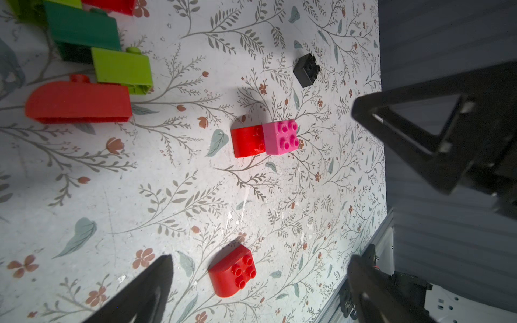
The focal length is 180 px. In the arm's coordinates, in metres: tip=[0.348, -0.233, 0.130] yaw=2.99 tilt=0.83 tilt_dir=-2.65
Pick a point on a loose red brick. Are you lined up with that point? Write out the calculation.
Loose red brick: at (232, 271)
Spot straight below the gripper: (183, 214)
Error right in the image ≈ 0.045 m
Error up in the image ≈ -0.064 m
Image right, in the arm's axes = (cos(yaw), sin(yaw)) = (cos(2.99), sin(2.99)) = (-0.989, 0.151)
Image up, in the arm's axes = (-sin(yaw), cos(yaw)) = (-0.151, -0.989)
Move = error right · image right + error up · image up = 0.045 · (-0.989, 0.151) + (-0.064) · (-0.151, -0.989) = (-0.035, 0.070) m
New position = tip + move = (0.348, -0.233) + (-0.035, 0.070) = (0.313, -0.163) m
Distance to move = √((-0.035)² + 0.070²) = 0.078 m
Lined up (within 0.02 m)? 0.078 ≥ 0.02, so no
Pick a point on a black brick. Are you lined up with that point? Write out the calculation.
Black brick: at (307, 70)
Spot straight below the gripper: (183, 214)
Error right in the image ≈ 0.175 m
Error up in the image ≈ 0.175 m
Image right, in the arm's axes = (cos(yaw), sin(yaw)) = (cos(2.99), sin(2.99)) = (-0.989, 0.151)
Image up, in the arm's axes = (-sin(yaw), cos(yaw)) = (-0.151, -0.989)
Move = error right · image right + error up · image up = 0.175 · (-0.989, 0.151) + 0.175 · (-0.151, -0.989) = (-0.199, -0.147) m
New position = tip + move = (0.348, -0.233) + (-0.199, -0.147) = (0.149, -0.380) m
Distance to move = √((-0.199)² + (-0.147)²) = 0.247 m
Lined up (within 0.02 m)? 0.247 ≥ 0.02, so no
